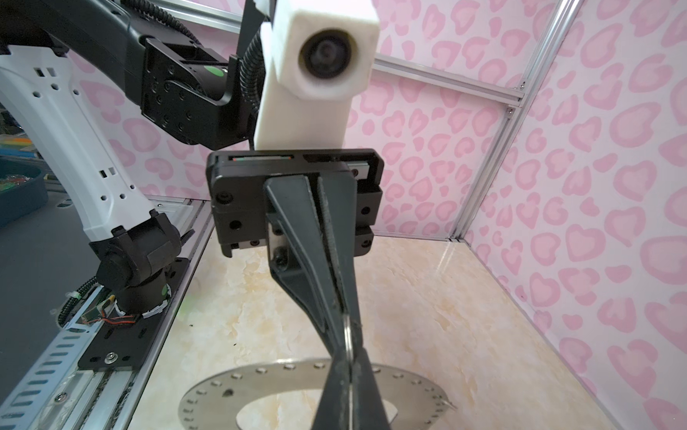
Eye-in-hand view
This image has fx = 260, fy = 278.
Q: Estimate the camera's range to the point at <127, 231>.
A: 0.330 m
Q: Tell me: the point at <131, 310> or the point at <541, 300>, which is nearer the camera?
A: the point at <131, 310>
Q: Estimate the distance between the camera and the point at <125, 47>.
A: 0.201 m
Q: How far into the scene is the point at <649, 272>, counting from the camera?
A: 0.416 m
Q: How far is the point at <541, 300> located from the point at <621, 81>?
A: 0.441 m
